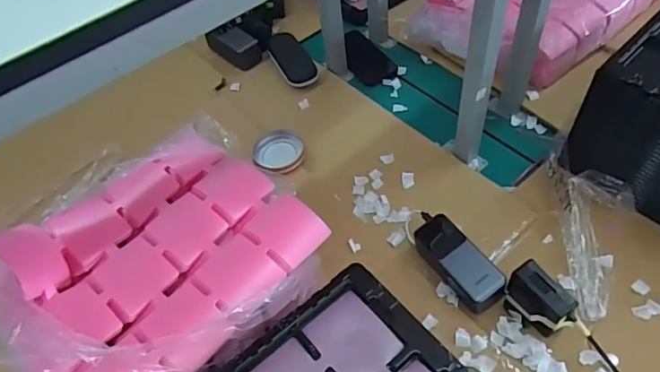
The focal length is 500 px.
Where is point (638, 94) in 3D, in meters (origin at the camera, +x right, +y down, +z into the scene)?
(0.391, -0.116, 0.634)

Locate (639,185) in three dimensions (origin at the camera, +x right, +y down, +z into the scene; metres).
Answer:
(0.437, -0.001, 0.704)

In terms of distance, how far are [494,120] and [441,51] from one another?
0.607 feet

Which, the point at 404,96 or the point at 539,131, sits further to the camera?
the point at 404,96

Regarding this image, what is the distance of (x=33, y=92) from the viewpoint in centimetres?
33.8

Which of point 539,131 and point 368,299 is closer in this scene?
point 368,299

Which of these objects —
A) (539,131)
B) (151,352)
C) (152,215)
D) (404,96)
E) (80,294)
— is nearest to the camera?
(151,352)

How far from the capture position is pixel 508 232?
0.762 metres

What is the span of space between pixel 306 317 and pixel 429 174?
1.212ft

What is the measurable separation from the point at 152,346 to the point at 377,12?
79.0 centimetres

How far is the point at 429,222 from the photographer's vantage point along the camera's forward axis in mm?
709

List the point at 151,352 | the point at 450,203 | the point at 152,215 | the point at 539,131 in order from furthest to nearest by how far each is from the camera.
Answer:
1. the point at 539,131
2. the point at 450,203
3. the point at 152,215
4. the point at 151,352

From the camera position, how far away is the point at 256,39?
1055 mm

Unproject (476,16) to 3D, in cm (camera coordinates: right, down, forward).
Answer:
(18.4, -21.3, 62.7)

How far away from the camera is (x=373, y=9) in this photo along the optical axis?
1047 mm

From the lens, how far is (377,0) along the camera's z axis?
3.370 ft

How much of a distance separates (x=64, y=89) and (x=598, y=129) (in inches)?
25.76

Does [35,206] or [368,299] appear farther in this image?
[35,206]

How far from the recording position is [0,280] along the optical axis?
1.985 feet

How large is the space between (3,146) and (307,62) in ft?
1.971

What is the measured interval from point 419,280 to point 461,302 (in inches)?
2.50

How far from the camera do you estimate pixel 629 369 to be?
0.617m

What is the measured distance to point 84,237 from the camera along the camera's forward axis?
2.163 feet
